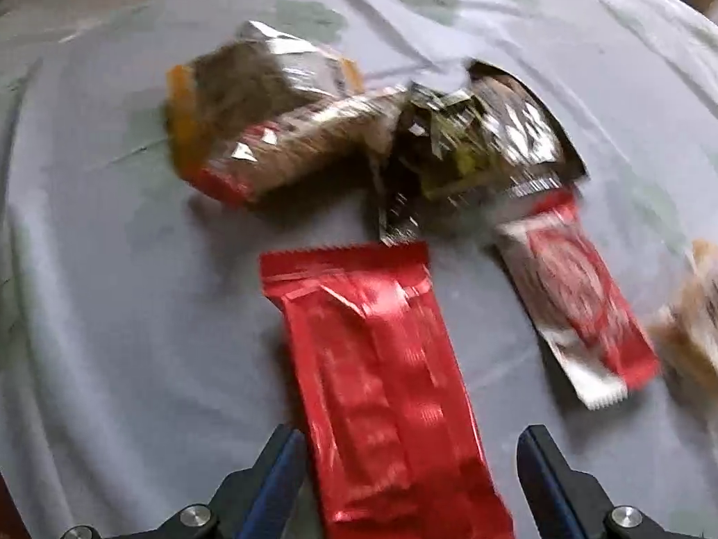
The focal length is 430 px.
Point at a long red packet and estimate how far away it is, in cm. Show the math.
Pixel: (383, 402)
Endpoints: (303, 425), (465, 387)
Size in pixels = sqrt((465 - 303)^2 + (425 - 387)^2) = 166 px
Actual size: about 5.1 cm
Depth = focal length * actual size / size in pixels = 430 * 5.1 / 166 = 13.2 cm
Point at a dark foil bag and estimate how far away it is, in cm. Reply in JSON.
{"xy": [477, 138], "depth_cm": 15.4}
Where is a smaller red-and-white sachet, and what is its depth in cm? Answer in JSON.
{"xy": [581, 291], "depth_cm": 15.9}
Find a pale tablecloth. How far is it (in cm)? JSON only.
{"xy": [74, 221], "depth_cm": 14.3}
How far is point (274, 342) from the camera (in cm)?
14.4
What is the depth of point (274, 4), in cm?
22.1
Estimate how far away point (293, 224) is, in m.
0.16
